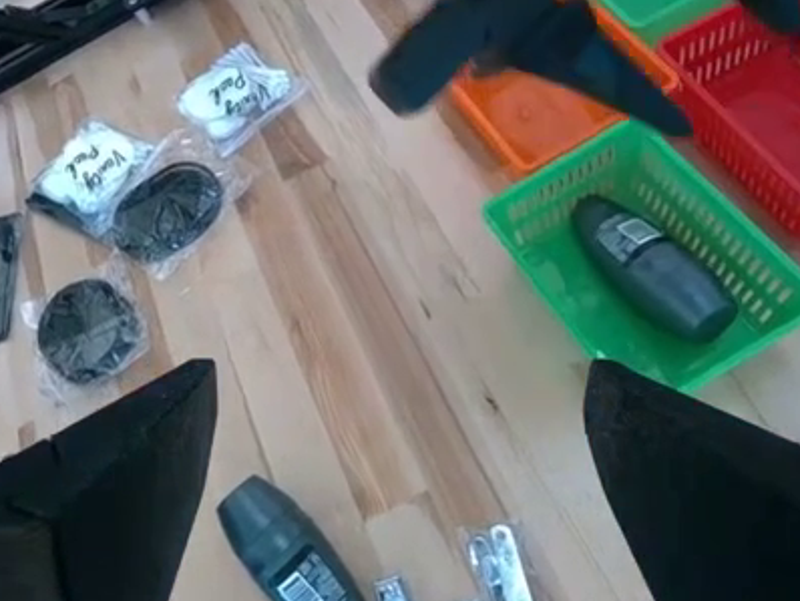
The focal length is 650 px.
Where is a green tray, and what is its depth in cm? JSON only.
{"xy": [628, 165], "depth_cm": 41.4}
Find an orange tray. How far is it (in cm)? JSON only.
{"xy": [533, 119], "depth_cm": 48.1}
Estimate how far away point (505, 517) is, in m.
0.372
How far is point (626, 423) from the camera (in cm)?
9.3
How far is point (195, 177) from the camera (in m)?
0.538
